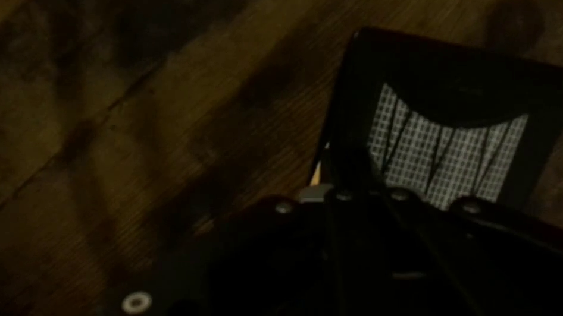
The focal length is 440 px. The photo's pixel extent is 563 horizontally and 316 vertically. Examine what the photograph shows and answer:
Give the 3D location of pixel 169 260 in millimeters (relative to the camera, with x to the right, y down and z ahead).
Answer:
(-25, 23, 99)

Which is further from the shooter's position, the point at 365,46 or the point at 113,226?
the point at 113,226

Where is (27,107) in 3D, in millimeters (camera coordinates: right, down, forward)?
(-103, -20, 174)

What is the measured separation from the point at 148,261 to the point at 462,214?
5.65 inches

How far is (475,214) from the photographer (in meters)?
0.120

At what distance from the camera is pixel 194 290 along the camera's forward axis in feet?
0.297

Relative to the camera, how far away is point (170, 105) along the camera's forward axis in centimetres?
18.0

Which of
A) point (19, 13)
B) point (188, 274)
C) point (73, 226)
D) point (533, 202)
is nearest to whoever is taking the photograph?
point (188, 274)

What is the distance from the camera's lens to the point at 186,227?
7.90 inches

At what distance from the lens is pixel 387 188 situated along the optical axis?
5.32 inches

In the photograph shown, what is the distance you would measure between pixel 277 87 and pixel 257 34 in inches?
0.90

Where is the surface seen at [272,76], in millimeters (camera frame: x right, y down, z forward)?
(-4, -34, 180)

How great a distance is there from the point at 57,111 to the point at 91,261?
0.072 metres

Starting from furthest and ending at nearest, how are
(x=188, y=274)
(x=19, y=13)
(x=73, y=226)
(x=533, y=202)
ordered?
(x=533, y=202) → (x=73, y=226) → (x=19, y=13) → (x=188, y=274)

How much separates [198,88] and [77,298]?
0.118 metres

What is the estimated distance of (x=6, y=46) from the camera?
16.5 cm

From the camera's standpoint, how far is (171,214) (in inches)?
7.78

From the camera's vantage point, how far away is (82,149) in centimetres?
18.3

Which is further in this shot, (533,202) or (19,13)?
(533,202)

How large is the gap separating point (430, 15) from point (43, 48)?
0.509ft

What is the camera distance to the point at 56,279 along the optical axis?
0.203m

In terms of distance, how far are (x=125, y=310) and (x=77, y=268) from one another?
0.137m

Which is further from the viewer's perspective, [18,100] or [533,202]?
[533,202]
